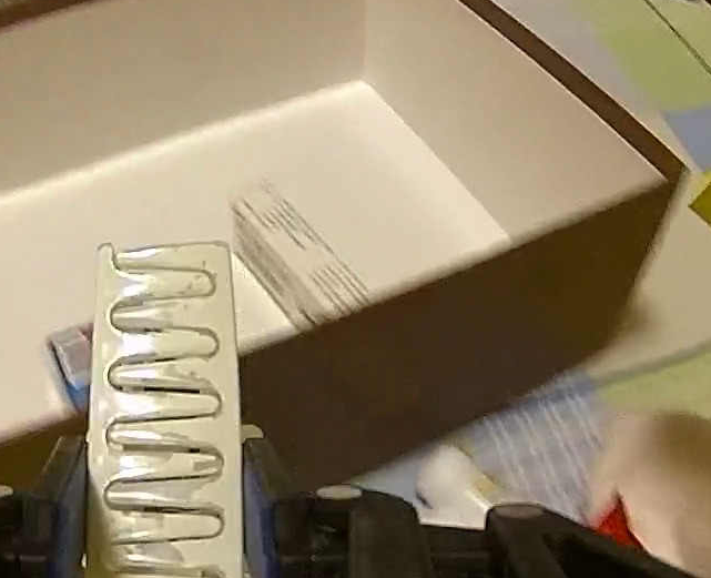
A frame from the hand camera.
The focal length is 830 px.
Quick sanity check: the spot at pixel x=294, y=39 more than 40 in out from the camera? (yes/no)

No

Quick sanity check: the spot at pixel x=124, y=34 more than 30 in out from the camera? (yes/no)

No

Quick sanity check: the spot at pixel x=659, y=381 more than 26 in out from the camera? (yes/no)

No

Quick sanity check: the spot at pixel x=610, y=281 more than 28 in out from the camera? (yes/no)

No

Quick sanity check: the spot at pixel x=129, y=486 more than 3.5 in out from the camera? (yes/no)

Yes

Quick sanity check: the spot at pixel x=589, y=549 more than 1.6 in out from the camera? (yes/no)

Yes

